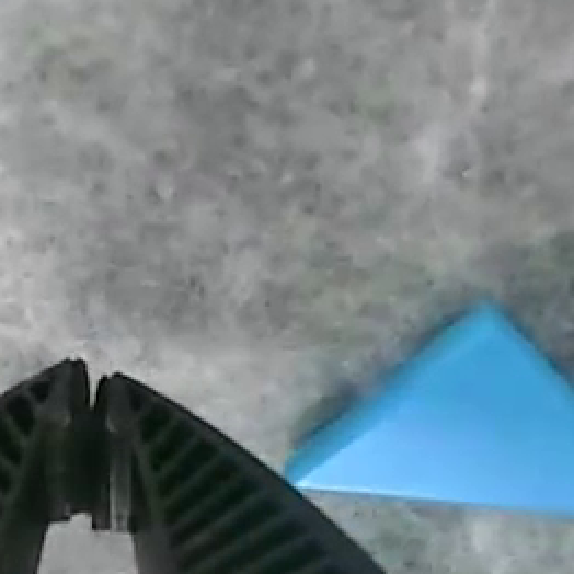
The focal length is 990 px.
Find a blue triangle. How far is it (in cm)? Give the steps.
Position in the image: (474, 437)
Edge pixels: (483, 507), (504, 315)
Apparent size = √((504 - 483)² + (507 - 315)²) = 193 px
Actual size ≈ 2.4 cm
Depth = focal length · actual size / apparent size = 990 · 2.4 / 193 = 12.3 cm
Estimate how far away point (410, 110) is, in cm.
12.1
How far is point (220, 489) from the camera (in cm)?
10.3
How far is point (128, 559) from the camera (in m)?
0.140
